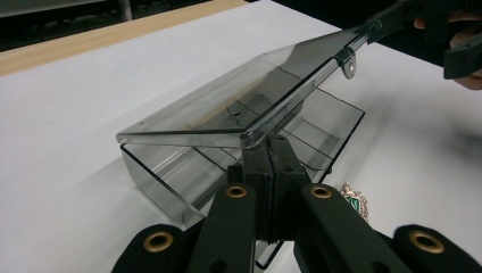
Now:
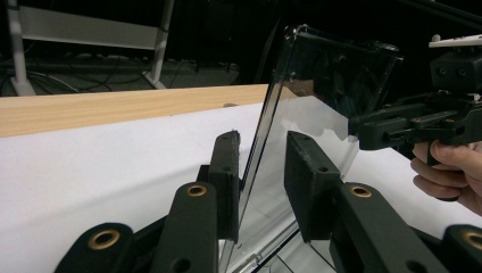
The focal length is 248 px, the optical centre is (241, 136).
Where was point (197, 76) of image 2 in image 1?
hidden
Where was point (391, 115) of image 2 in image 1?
moved
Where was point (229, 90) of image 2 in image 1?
[175, 13]
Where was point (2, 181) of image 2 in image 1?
out of view
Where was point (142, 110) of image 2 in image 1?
[85, 50]
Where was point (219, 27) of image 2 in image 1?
out of view
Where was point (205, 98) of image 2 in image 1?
[149, 26]
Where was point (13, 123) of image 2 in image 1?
out of view
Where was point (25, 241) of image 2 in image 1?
out of view
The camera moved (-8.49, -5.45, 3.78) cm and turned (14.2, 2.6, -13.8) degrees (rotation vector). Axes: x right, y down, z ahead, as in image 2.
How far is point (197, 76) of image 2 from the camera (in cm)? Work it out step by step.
Same point in image 1: hidden, so can't triangulate
Depth ≈ 221.3 cm
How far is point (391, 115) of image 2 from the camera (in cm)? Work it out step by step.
Same point in image 1: it moved, so can't triangulate
Depth ≈ 24.0 cm
